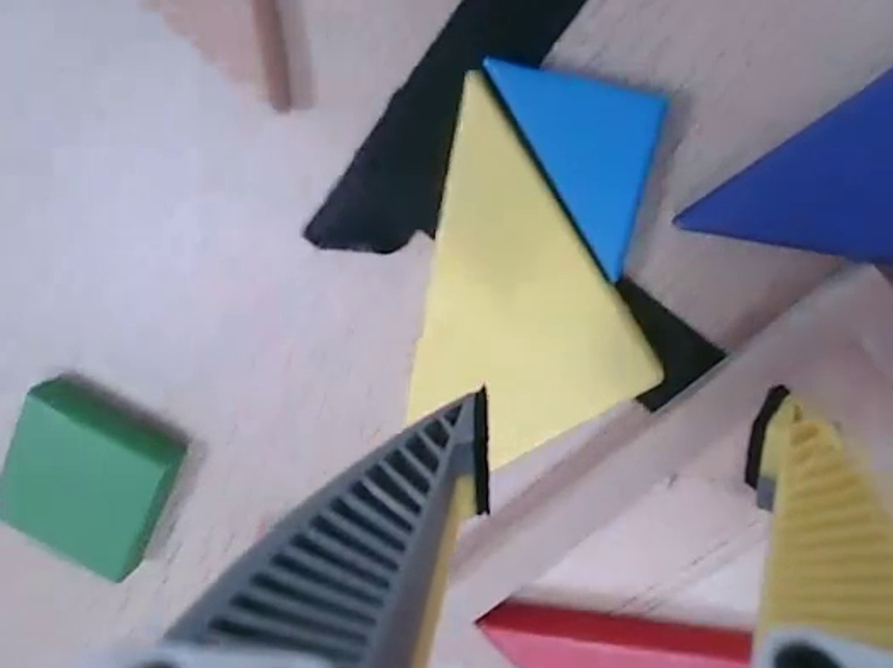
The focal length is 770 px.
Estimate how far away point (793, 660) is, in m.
0.08
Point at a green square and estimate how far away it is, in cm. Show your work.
Location: (87, 476)
Opposite edges: (48, 548), (123, 398)
Size in pixels = sqrt((123 - 48)**2 + (548 - 398)**2) = 168 px
Physical size ~ 3.9 cm
Depth = focal length * physical size / size in pixels = 770 * 3.9 / 168 = 17.9 cm
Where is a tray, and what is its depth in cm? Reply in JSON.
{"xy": [718, 413], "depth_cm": 14.5}
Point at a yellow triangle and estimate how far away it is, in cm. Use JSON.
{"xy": [512, 305], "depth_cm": 14.6}
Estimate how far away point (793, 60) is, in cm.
12.9
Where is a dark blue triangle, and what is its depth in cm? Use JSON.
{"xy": [881, 158], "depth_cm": 12.9}
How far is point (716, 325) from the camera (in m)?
0.14
